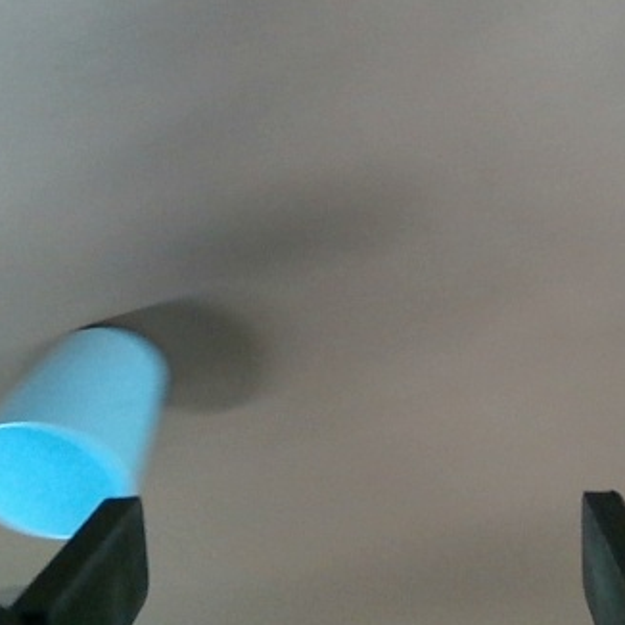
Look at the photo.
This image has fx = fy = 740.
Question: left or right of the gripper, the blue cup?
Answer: Left

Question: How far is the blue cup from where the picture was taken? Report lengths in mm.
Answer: 343 mm

